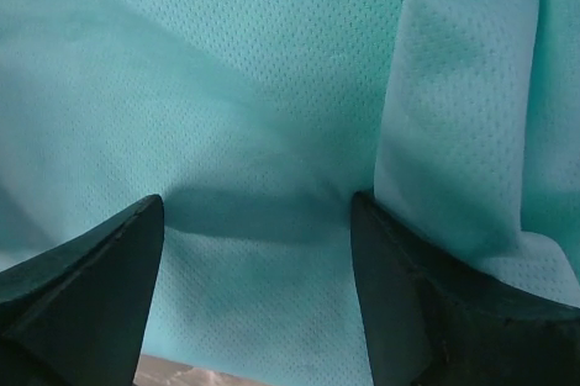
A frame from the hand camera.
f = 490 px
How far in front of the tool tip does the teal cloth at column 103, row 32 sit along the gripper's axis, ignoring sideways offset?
approximately 3.7 centimeters
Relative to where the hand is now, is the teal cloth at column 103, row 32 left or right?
left
